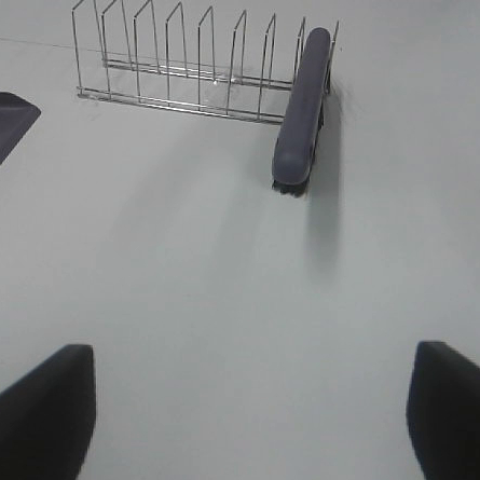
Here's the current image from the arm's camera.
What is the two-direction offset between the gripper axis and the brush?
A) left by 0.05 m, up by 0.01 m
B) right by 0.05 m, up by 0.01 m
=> B)
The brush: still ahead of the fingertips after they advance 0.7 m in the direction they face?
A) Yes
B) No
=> B)
